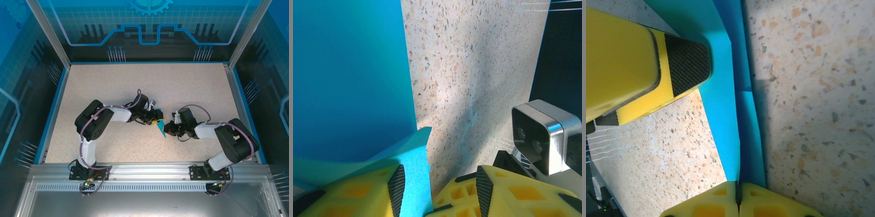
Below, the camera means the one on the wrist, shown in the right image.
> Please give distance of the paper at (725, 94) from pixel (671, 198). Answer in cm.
12.7
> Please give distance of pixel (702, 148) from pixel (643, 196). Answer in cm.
16.9
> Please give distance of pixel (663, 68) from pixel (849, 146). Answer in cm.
7.9
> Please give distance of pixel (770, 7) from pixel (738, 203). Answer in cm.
6.9
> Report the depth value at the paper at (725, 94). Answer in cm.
9.3
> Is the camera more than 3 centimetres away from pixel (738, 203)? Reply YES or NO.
YES
